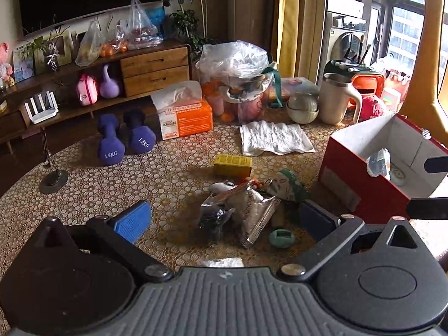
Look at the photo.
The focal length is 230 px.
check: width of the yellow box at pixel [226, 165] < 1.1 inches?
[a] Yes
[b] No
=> b
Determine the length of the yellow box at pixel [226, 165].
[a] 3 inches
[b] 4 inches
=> a
